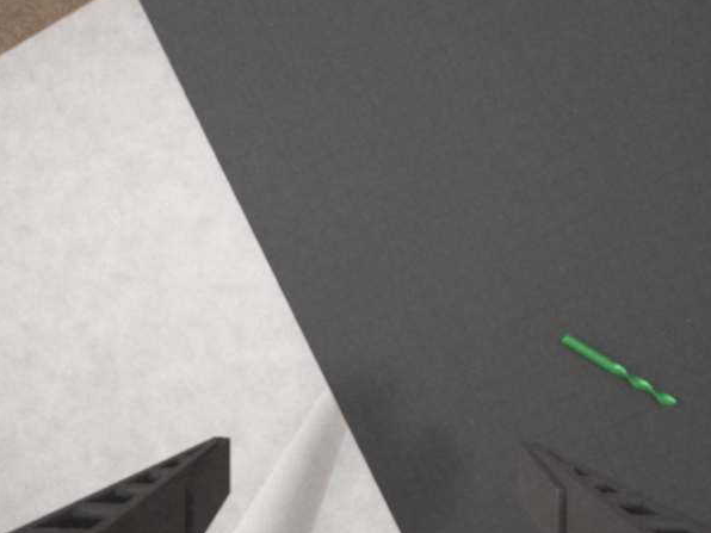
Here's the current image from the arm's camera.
(1) Which one is closer up, the spot at (115,292) or the spot at (464,503)? Tell me briefly.
Solution: The spot at (464,503).
(2) which is deeper the spot at (48,354) or the spot at (521,249)
Answer in a sentence.
Solution: The farther one is the spot at (48,354).
(3) From where the camera stands, is the spot at (65,316) or the spot at (671,159) closer? Answer in a sentence.
Solution: The spot at (671,159) is nearer the lens.
